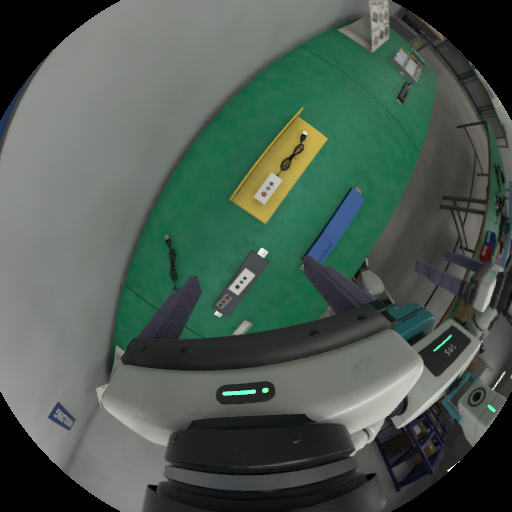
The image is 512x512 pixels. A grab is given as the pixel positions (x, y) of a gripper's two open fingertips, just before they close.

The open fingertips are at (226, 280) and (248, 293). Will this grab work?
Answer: Yes

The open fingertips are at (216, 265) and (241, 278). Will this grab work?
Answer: No

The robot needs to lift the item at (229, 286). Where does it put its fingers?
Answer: [[226, 279], [250, 293]]

